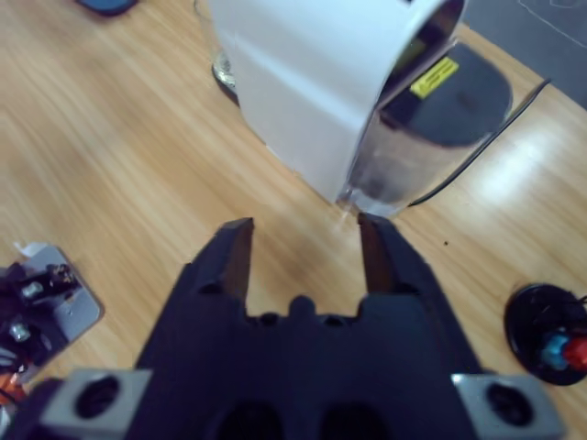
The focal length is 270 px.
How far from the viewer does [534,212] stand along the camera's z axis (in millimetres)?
356

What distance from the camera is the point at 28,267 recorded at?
29.9 cm

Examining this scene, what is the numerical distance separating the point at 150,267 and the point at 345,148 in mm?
250

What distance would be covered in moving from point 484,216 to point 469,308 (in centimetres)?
12.3

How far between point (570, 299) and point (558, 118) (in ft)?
0.942

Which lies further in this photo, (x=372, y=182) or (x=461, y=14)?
(x=372, y=182)

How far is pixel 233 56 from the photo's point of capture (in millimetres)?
270

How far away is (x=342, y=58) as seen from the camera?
0.593 feet

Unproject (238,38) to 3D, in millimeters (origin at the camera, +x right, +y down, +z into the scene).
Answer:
(-57, -175, 245)

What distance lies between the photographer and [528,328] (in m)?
0.299

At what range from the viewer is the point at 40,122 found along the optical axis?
367mm

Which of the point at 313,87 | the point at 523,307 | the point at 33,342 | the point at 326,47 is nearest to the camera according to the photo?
the point at 326,47

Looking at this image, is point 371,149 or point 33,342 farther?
point 33,342

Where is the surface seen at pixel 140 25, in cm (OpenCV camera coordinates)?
(-25.9, -33.7, 43.2)

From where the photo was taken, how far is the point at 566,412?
28.0 cm

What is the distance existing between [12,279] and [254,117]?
0.317 meters

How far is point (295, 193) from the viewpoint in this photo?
0.350 m

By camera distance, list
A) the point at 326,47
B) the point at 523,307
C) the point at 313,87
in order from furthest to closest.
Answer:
the point at 523,307
the point at 313,87
the point at 326,47

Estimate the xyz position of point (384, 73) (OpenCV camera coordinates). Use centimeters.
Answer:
(5.2, -10.0, 17.0)

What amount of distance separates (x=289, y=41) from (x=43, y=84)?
42.3cm

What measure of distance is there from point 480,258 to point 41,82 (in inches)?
25.96

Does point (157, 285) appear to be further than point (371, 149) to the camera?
Yes

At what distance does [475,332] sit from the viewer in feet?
0.999
